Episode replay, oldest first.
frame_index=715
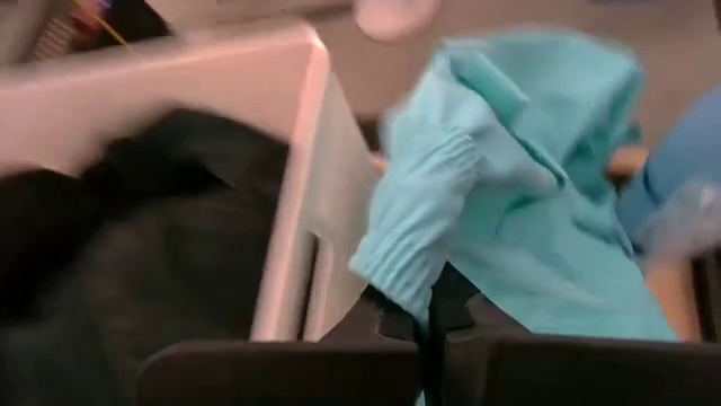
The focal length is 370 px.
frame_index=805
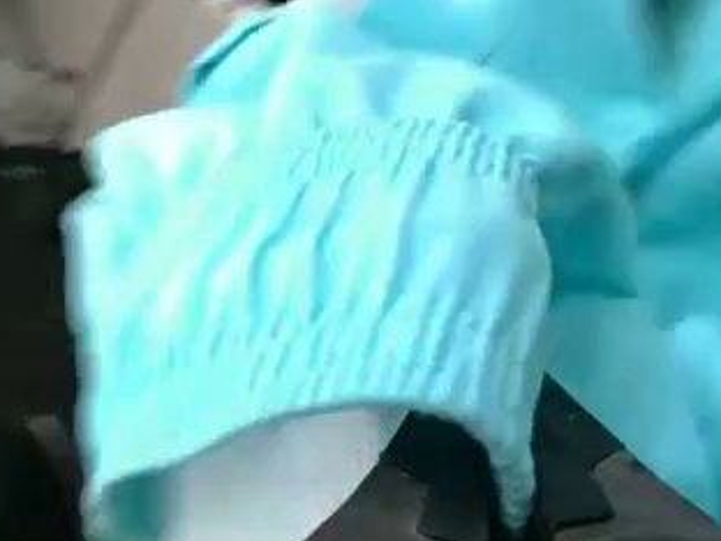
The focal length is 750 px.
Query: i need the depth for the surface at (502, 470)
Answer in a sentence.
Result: From the viewpoint of this photo, the surface at (502, 470) is 0.077 m away.
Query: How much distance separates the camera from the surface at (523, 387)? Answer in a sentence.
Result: Relative to the camera, the surface at (523, 387) sits at a depth of 0.085 m.
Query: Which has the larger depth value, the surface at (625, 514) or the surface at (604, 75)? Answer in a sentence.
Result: In terms of distance to the camera, between the surface at (625, 514) and the surface at (604, 75) the larger belongs to the surface at (604, 75).
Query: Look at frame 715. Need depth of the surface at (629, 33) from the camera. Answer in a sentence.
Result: Measured from the camera, the surface at (629, 33) is 0.353 m away.
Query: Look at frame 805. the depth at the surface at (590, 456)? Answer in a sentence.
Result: The distance from the camera to the surface at (590, 456) is 0.071 m.
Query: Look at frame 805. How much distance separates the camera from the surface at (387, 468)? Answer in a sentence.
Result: The depth of the surface at (387, 468) is 0.071 m.
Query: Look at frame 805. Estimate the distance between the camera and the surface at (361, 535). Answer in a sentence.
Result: Seen from the camera, the surface at (361, 535) lies at a depth of 0.059 m.
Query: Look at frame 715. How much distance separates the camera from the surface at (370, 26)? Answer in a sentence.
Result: The camera depth at the surface at (370, 26) is 0.461 m.
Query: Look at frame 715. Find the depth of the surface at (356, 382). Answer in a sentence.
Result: The picture puts the surface at (356, 382) at a depth of 0.034 m.
